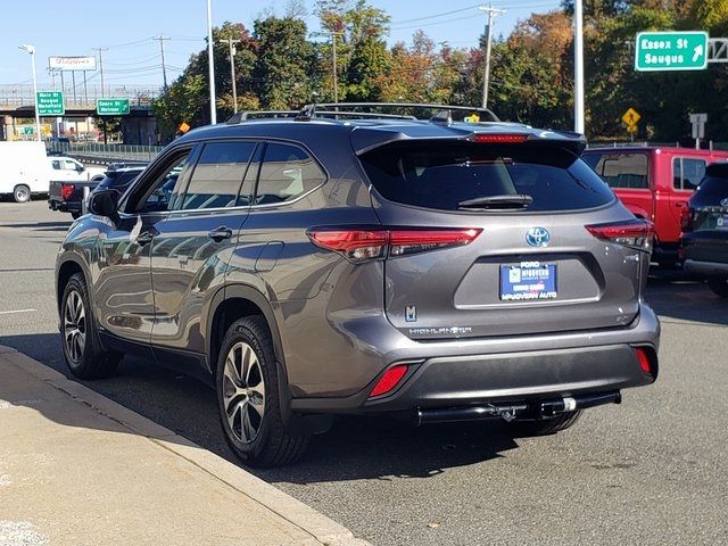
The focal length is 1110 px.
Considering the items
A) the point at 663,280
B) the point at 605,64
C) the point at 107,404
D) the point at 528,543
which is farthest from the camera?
the point at 605,64

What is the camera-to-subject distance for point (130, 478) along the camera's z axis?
18.3 feet

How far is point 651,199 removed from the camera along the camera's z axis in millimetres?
15359

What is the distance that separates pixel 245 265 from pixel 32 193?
44.4 metres

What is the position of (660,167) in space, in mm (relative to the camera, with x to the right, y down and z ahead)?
(4114, -1461, 15375)

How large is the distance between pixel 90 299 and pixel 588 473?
405cm

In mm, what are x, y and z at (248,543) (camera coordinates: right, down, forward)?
(-485, 1134, 4648)

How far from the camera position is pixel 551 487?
5.87m

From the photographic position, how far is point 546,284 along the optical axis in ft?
18.5

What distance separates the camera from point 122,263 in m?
7.70

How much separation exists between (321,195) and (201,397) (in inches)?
116

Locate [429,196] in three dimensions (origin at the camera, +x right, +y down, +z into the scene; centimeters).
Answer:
(33, -38, 555)

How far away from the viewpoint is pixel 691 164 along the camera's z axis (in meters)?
15.7

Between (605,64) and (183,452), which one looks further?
(605,64)

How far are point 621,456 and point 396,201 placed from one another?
220 cm

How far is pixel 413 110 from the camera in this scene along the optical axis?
26.2 feet

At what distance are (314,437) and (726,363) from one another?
4.32 m

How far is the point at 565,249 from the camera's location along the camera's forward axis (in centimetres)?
565

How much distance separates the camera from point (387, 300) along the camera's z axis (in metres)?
5.36

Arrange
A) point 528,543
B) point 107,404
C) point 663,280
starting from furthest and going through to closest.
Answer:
1. point 663,280
2. point 107,404
3. point 528,543

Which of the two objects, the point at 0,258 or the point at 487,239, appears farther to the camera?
the point at 0,258

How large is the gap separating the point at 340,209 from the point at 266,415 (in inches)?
47.2

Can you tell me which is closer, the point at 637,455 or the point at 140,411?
the point at 637,455
